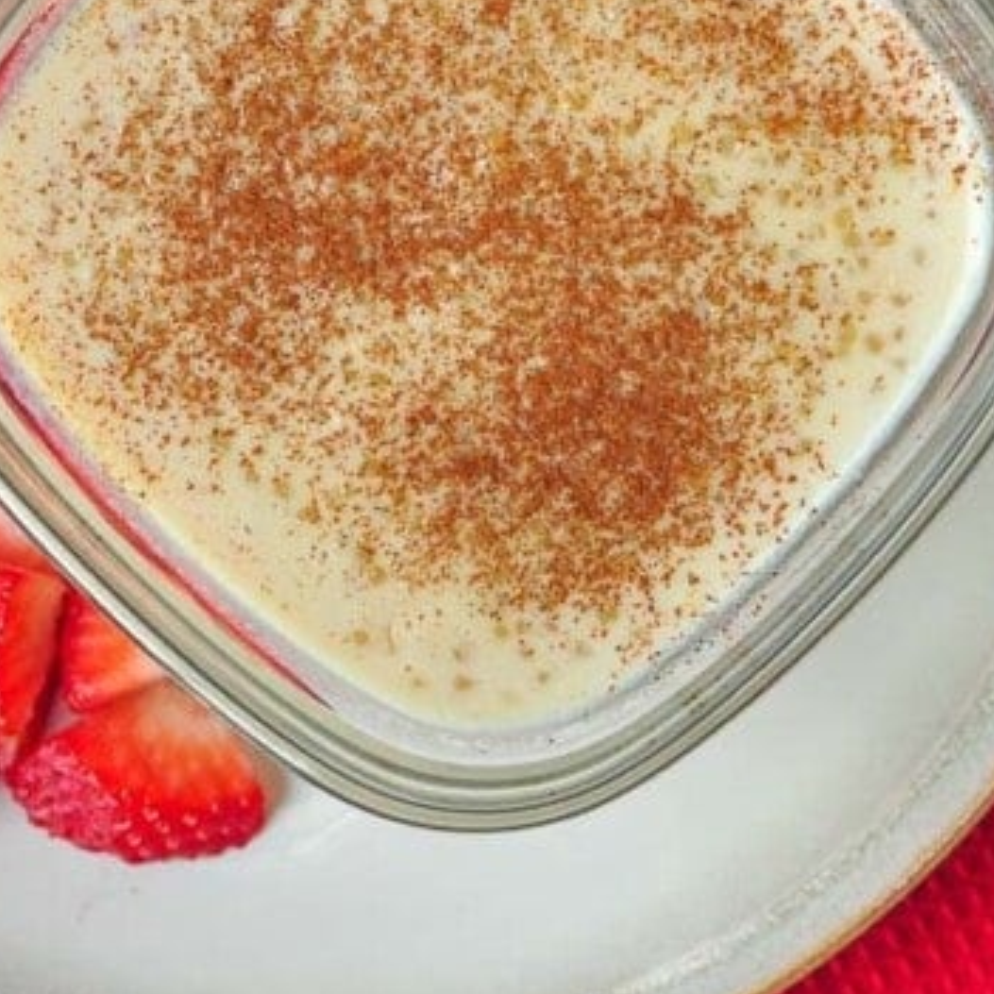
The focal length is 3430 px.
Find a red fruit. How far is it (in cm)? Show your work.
Pixel: (143, 777)
Edge pixels: (9, 774), (259, 785)
Size in pixels = √((259 − 9)² + (785 − 774)²) = 250 px
Real size ≈ 3.1 cm
Distance from the camera = focal length × real size / size in pixels = 3430 × 3.1 / 250 = 42.5 cm
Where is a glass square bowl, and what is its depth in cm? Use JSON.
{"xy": [463, 417], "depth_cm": 40.7}
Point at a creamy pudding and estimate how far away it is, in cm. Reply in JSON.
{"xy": [477, 216], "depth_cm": 40.7}
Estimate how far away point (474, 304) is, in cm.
40.7
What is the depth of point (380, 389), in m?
0.407
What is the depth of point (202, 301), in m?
0.406
